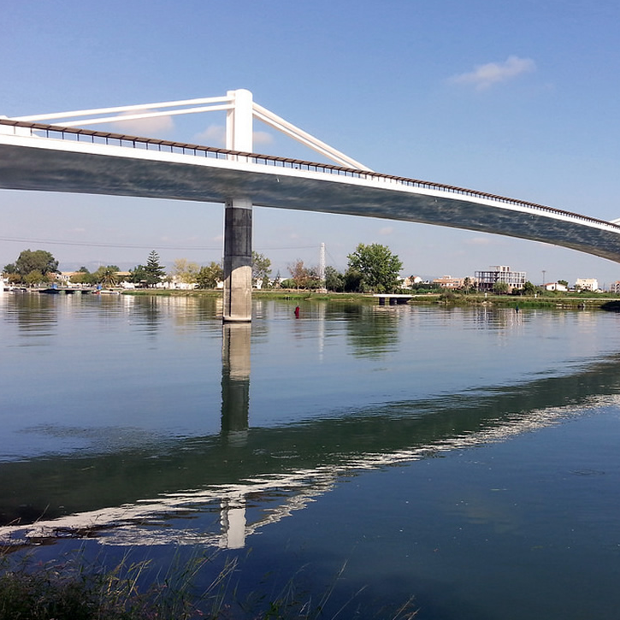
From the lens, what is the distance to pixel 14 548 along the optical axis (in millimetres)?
7729

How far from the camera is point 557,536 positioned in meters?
8.52

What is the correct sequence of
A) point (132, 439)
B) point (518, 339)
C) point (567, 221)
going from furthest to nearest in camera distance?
point (567, 221), point (518, 339), point (132, 439)

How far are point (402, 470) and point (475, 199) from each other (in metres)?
56.3

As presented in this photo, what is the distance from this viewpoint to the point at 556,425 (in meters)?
15.9

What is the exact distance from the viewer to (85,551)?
7.72 metres

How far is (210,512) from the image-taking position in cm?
930

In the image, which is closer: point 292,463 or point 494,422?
point 292,463

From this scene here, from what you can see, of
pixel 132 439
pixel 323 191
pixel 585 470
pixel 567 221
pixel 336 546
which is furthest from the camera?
pixel 567 221

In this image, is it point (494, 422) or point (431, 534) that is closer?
point (431, 534)

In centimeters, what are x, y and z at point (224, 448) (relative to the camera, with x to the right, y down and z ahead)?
(-178, 289, 1327)

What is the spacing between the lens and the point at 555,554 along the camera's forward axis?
7950 millimetres

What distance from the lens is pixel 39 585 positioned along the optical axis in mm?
5738

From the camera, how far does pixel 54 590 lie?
5.63 meters

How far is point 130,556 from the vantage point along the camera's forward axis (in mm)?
7607

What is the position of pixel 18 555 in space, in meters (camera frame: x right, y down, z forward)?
(-3.43, 2.89, 7.53)

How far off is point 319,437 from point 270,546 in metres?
6.24

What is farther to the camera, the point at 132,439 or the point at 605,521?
the point at 132,439

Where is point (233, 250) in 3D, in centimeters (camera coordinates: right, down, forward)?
(-637, -496, 5277)

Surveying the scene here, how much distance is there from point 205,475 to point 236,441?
2540mm

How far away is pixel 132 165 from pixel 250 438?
1332 inches

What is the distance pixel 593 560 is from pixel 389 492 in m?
3.44

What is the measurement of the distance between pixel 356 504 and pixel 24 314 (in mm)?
62478
